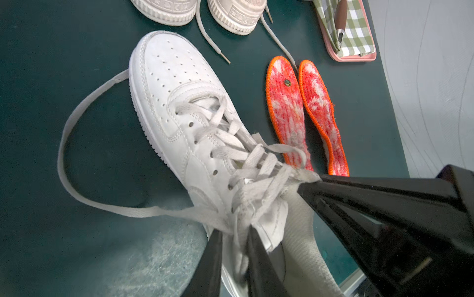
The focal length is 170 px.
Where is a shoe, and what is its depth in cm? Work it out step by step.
Position in the image: (175, 12)
Opposite edges: (141, 12), (195, 12)
Span in pixels = 195 - 141 = 54 px
Physical span ≈ 5.9 cm
Depth = focal length × physical span / span in pixels = 170 × 5.9 / 54 = 18.6 cm
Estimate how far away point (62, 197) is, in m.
0.137
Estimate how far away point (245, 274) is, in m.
0.080
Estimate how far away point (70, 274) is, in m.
0.132
